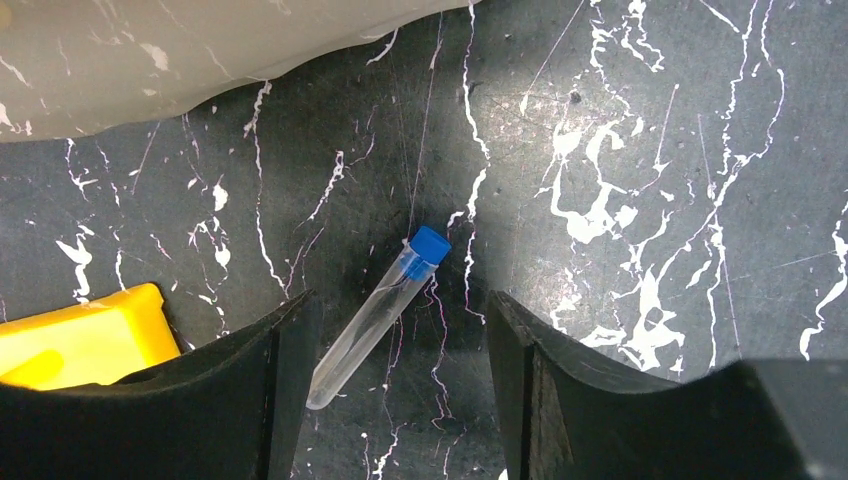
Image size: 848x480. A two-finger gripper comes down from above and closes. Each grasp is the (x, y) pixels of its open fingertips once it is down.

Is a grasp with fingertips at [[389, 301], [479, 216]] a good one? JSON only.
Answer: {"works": true}

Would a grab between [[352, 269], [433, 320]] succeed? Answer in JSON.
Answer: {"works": false, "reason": "misses"}

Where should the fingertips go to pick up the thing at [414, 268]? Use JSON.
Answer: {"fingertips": [[381, 224], [464, 278]]}

